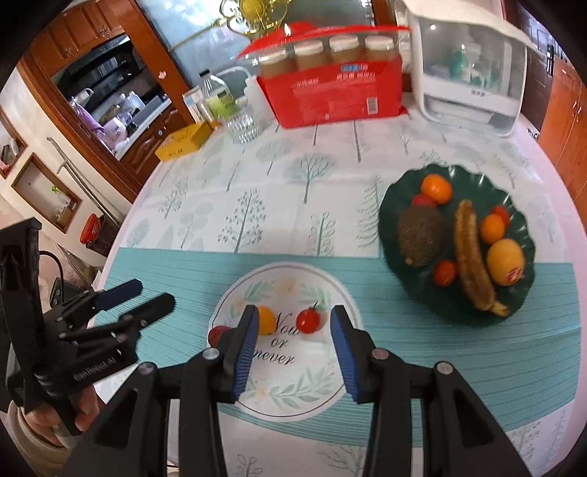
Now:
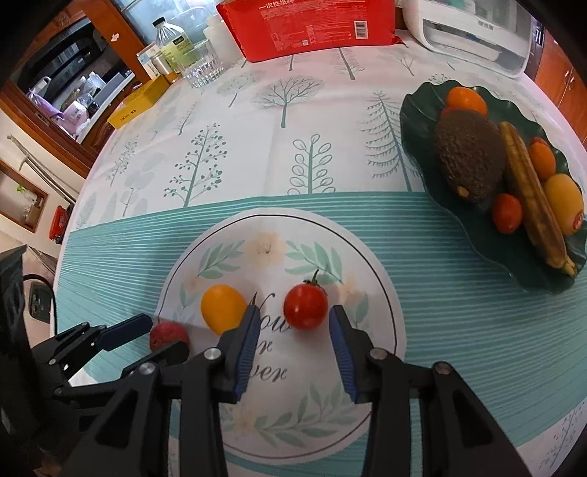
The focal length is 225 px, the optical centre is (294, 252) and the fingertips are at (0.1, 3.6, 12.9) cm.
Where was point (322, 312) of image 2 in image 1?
[317, 325]
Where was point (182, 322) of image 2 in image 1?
[231, 326]
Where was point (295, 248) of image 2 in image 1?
[306, 288]
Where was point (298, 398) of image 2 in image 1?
[299, 375]
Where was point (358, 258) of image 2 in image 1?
[342, 298]
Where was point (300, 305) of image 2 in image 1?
[305, 320]
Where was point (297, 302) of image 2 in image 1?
[303, 319]
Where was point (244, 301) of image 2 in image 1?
[274, 317]
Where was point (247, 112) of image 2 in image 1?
[280, 183]
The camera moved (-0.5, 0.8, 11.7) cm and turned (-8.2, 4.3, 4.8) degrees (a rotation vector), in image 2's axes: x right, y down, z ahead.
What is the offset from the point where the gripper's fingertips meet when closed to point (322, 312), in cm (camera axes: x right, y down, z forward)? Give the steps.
Match in image 1: (317, 325)
Lens distortion: too large to triangulate
Estimated depth ≈ 12.8 cm
Right of the camera = (x - centre x) · depth / focal length = (322 - 294) · 12.8 / 225 = 1.6 cm
Down from the camera = (y - centre y) · depth / focal length = (312 - 252) · 12.8 / 225 = 3.4 cm
Offset = (right, down, depth) - fingertips = (1.6, 3.4, 12.8) - (0.1, 3.6, 12.9) = (1.5, -0.2, -0.1) cm
Between the fingers? yes
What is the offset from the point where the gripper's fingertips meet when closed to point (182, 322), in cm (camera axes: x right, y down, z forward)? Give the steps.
Match in image 1: (231, 326)
Lens distortion: too large to triangulate
Estimated depth ≈ 16.6 cm
Right of the camera ≈ -9.5 cm
Down from the camera ≈ 5.9 cm
Offset = (right, down, depth) - fingertips = (-9.5, 5.9, 16.6) - (0.1, 3.6, 12.9) = (-9.6, 2.3, 3.7) cm
Between the fingers? no
